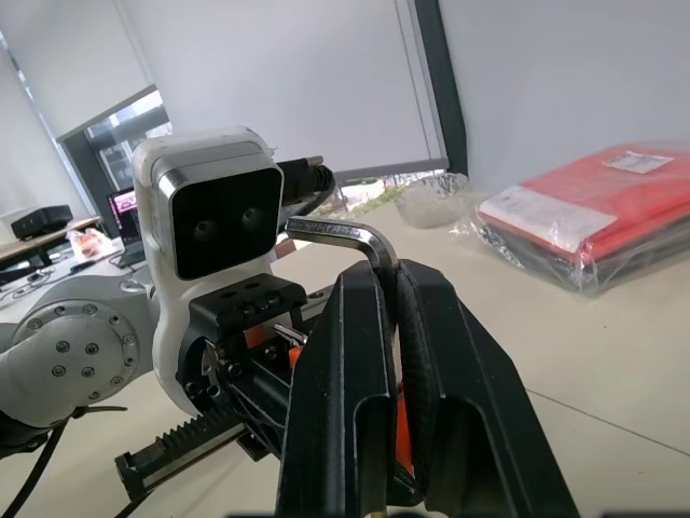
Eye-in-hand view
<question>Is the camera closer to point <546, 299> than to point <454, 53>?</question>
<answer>yes</answer>
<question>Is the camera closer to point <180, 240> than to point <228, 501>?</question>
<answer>yes</answer>
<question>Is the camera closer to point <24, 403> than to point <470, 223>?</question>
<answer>yes</answer>
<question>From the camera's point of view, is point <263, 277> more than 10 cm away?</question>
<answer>yes</answer>
